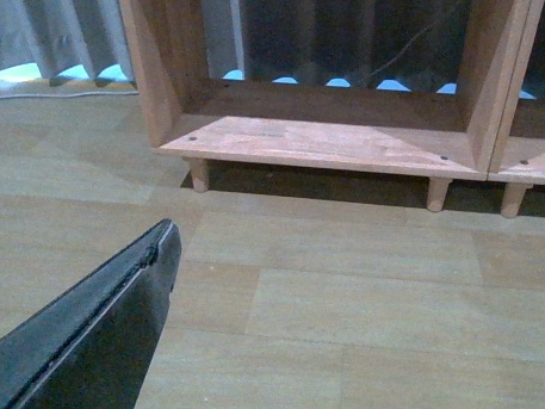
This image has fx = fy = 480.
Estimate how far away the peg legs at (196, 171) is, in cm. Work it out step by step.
Physical size ≈ 6.7 cm
Opposite edges: (196, 158), (198, 193)
Apparent size = √((198 - 196)² + (193 - 158)²) = 35 px
Depth = focal length · physical size / apparent size = 480 · 6.7 / 35 = 91.9 cm
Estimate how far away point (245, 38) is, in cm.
105.8
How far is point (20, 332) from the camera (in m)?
0.068
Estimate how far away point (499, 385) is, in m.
0.624
